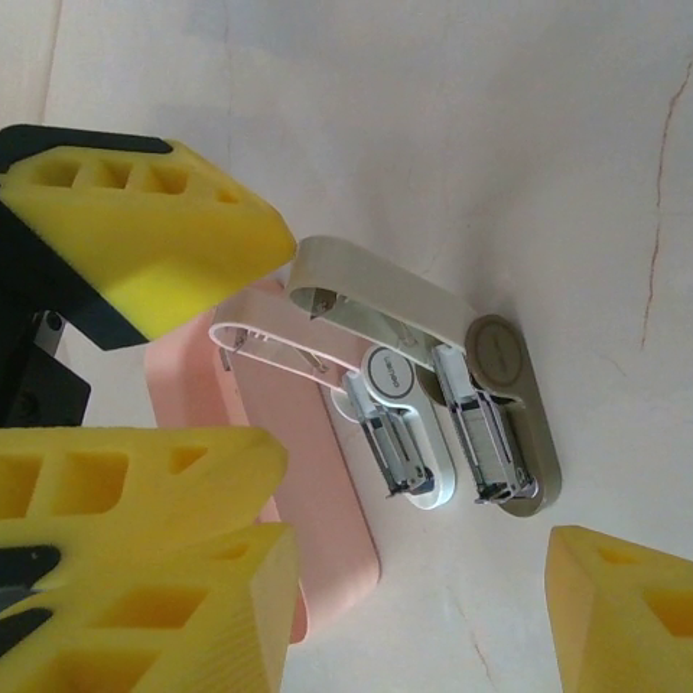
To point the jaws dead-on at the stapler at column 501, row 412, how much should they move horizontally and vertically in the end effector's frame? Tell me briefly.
You'd move 25 millimeters right and 26 millimeters down.
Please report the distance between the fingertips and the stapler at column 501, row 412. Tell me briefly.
The gap is 90 millimeters.
